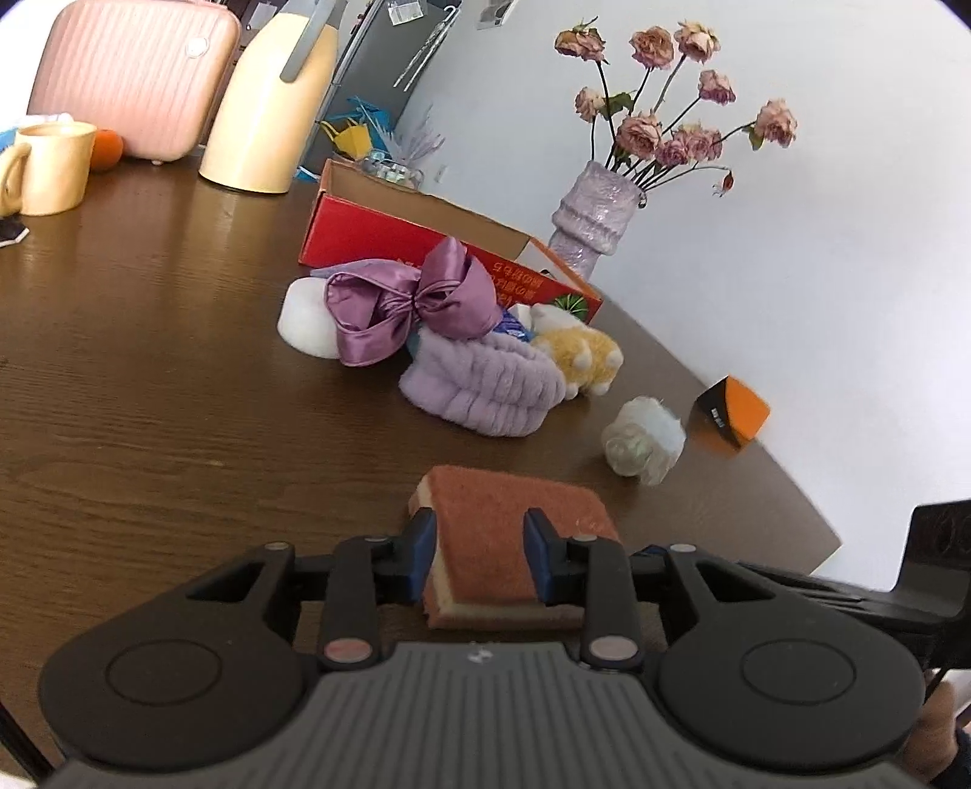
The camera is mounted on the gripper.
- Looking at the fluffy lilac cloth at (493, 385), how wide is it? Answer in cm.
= 6.4
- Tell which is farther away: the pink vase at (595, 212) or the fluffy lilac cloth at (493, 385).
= pink vase
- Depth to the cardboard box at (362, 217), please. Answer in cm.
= 36.9
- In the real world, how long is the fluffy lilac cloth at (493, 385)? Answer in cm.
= 9.7
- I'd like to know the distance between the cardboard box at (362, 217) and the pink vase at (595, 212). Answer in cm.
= 52.7
